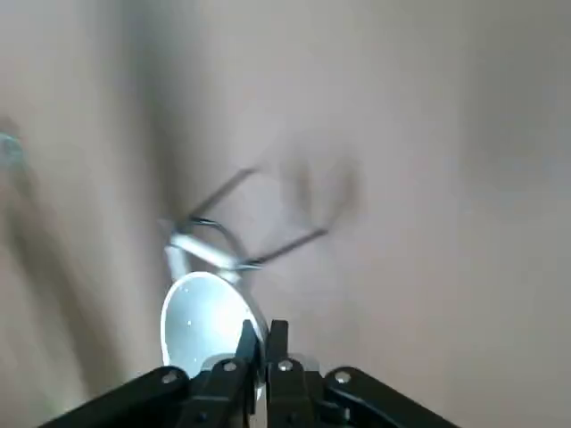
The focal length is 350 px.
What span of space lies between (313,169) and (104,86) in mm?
303

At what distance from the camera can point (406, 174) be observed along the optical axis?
32.5cm

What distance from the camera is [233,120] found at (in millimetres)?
384

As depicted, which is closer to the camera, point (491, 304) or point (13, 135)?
point (491, 304)

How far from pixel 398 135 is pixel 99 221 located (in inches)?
17.87

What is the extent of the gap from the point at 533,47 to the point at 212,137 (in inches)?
12.18

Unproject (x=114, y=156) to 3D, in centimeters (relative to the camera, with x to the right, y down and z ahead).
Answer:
(-23.8, -8.2, 47.6)

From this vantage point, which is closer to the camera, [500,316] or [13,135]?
[500,316]

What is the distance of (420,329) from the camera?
367mm

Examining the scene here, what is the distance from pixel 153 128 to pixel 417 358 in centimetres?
41.5

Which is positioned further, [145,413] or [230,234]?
[230,234]

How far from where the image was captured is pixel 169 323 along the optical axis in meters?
0.173

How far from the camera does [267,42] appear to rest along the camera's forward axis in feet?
1.121

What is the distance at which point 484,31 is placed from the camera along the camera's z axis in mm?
269

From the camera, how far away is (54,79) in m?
0.480

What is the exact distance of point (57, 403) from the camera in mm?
781

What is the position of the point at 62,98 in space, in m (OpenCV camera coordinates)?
(-0.317, -0.166, 0.485)

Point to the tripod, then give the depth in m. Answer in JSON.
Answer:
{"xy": [206, 251], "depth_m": 0.365}

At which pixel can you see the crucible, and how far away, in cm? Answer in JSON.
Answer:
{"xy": [207, 324], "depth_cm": 17.3}
